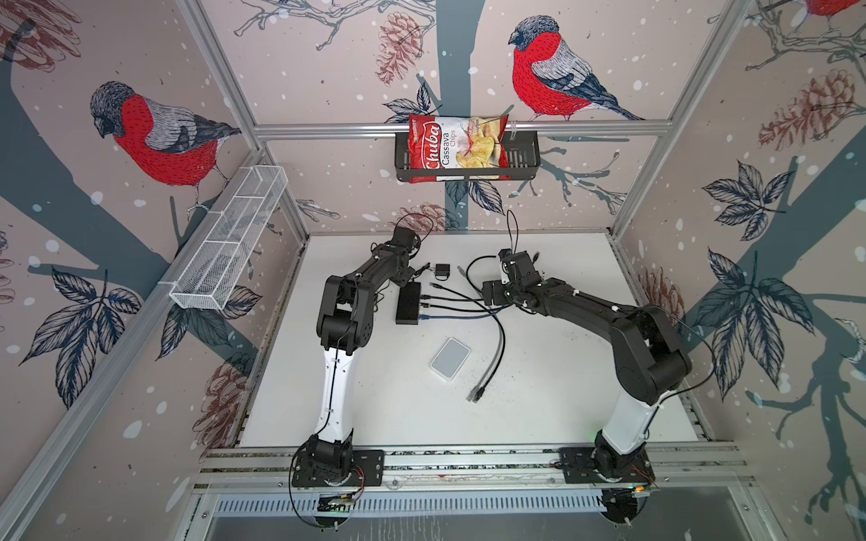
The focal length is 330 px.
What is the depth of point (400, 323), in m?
1.008
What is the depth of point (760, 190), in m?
0.693
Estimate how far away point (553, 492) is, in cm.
71.7
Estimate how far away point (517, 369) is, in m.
0.899
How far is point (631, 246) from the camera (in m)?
1.216
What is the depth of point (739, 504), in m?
0.699
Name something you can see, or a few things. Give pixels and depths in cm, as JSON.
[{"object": "grey ethernet cable", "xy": [470, 391], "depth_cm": 85.6}]
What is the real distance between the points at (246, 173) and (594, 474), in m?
1.140
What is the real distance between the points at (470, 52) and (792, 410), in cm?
105.8
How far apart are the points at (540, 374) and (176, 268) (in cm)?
88.9
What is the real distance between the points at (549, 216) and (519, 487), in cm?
86.8
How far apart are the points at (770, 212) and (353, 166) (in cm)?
107.6
